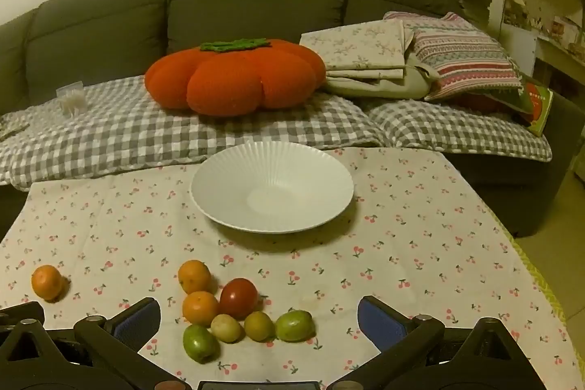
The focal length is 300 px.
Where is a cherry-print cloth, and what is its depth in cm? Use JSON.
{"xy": [416, 239], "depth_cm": 34.9}
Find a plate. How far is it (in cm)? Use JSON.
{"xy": [253, 186], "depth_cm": 43.2}
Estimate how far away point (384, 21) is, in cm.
61.1
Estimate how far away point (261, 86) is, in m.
0.46
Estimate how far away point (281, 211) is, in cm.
39.5
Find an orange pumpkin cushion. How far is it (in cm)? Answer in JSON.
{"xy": [242, 76], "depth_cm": 45.2}
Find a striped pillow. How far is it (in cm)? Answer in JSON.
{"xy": [470, 61], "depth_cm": 51.9}
